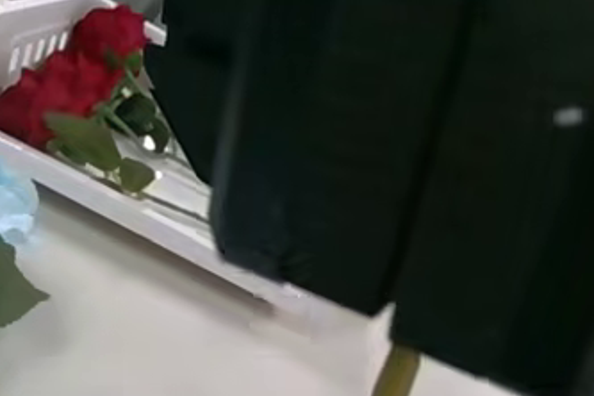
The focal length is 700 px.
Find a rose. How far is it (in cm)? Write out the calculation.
Position in the image: (102, 33)
Edge pixels: (70, 41), (142, 30)
Size in the image = √((142 - 70)² + (41 - 30)²) = 73 px
True size ≈ 7.4 cm
Distance from the camera = focal length × true size / size in the image = 700 × 7.4 / 73 = 71.0 cm
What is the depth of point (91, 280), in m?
0.538
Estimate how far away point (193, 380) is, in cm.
50.5
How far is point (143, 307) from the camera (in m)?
0.543
